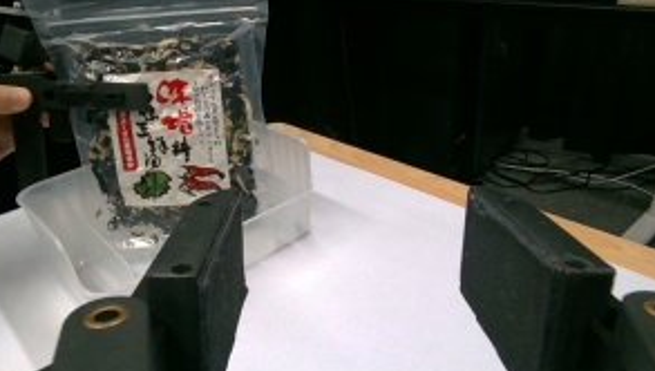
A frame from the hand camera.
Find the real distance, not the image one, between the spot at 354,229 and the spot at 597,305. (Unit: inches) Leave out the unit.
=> 16.5
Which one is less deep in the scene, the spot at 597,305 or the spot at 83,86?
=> spot at 597,305
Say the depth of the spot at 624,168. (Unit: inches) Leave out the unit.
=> 78.0
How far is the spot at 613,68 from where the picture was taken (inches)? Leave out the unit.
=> 74.3
